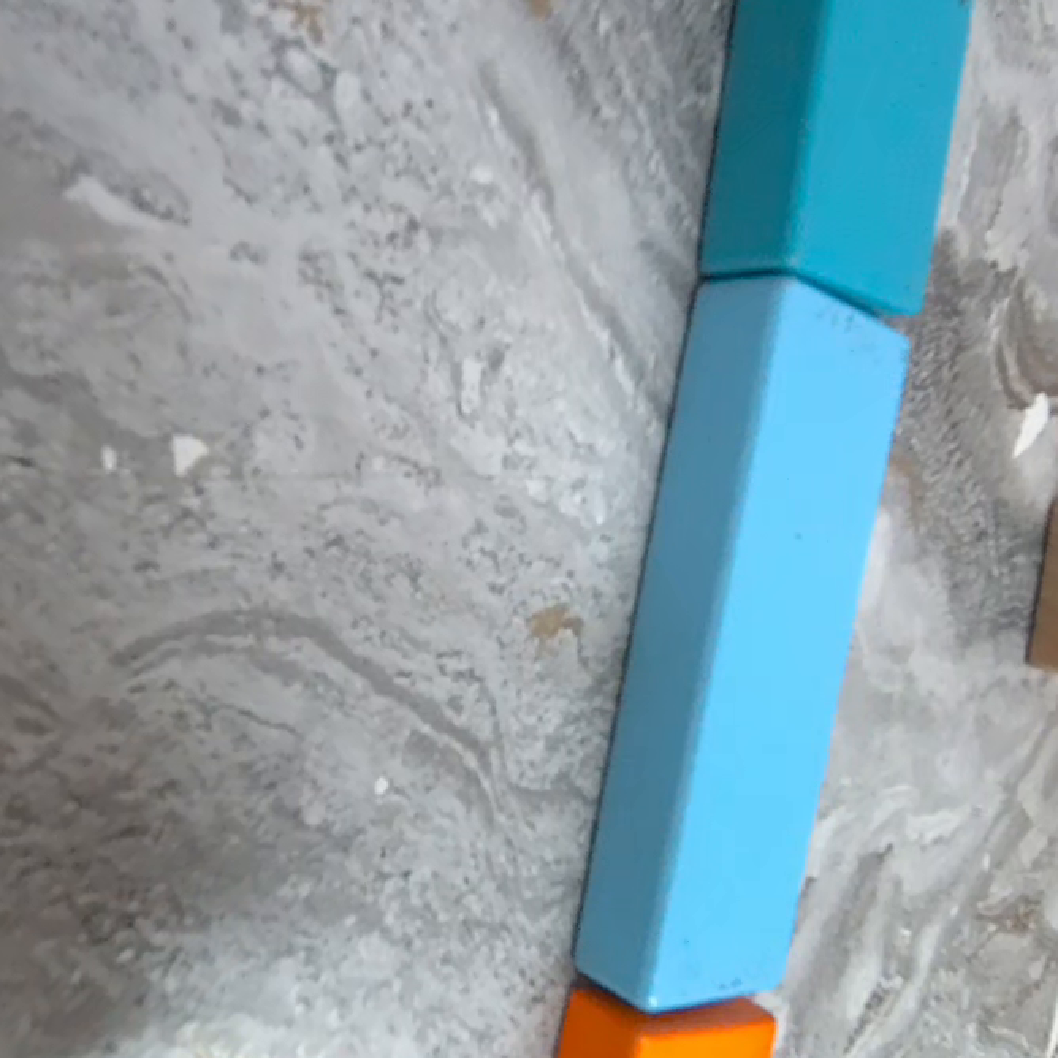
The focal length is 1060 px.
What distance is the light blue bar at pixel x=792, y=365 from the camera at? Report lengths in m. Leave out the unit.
0.128
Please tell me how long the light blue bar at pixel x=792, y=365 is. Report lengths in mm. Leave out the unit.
86
